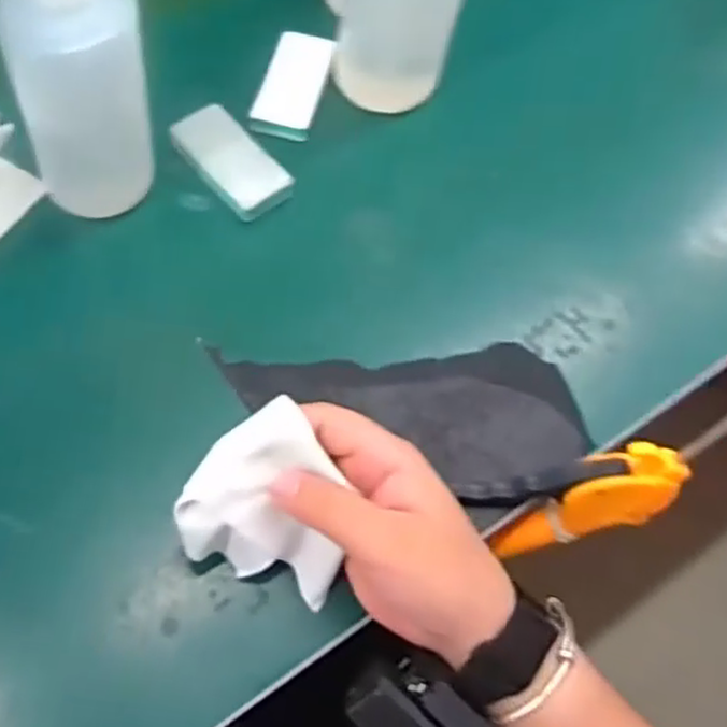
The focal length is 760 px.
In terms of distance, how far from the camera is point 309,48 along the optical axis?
554mm

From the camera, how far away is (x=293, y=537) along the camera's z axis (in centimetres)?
39.1

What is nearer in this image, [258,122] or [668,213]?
[258,122]

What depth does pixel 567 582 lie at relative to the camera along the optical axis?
4.221 feet

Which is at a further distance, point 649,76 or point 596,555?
point 596,555

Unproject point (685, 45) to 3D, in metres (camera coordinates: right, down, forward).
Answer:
(0.242, -0.250, 0.646)

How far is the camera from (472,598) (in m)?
0.355

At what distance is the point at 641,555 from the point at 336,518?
106.0 cm

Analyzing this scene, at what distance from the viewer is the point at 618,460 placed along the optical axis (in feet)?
1.418

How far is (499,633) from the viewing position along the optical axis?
365 millimetres

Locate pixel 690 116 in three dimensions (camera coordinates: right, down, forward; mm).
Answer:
(235, -186, 620)

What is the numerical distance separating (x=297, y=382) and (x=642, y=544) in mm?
997

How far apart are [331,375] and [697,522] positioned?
0.997 meters

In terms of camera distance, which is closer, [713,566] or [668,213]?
[668,213]

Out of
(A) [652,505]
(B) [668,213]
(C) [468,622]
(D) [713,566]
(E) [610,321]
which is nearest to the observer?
(C) [468,622]

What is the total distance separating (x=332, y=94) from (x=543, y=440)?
288 millimetres

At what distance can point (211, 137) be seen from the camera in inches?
19.69

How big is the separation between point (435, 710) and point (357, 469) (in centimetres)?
11.0

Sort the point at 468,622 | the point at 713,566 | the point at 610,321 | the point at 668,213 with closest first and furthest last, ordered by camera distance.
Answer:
the point at 468,622
the point at 610,321
the point at 668,213
the point at 713,566

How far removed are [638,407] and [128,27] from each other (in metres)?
0.363

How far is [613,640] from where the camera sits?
1291mm

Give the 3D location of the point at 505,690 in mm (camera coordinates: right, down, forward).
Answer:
(58, 146, 365)

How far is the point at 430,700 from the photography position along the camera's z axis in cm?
35.8
